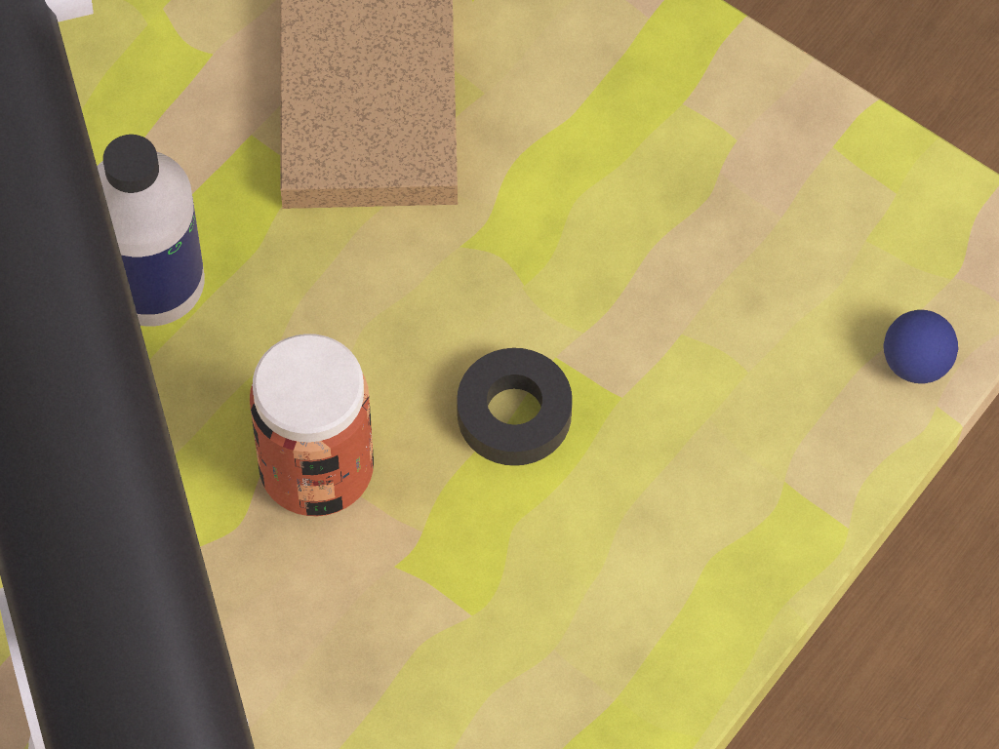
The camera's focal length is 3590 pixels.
1. What is the depth value of the jar at pixel (311, 425) (cm)? Digits only.
195
2. What is the depth value of the bottle at pixel (153, 228) (cm)? Digits only.
200
3. What is the depth value of the ball at pixel (920, 346) (cm)? Digits only.
205
4. What is the depth value of pixel (979, 424) (cm)? Digits only.
301
5. What is the depth value of pixel (867, 427) (cm)? Digits only.
207
6. What is the depth value of pixel (5, 491) (cm)? Digits only.
126
7. Depth reading at pixel (345, 585) (cm)? Digits only.
203
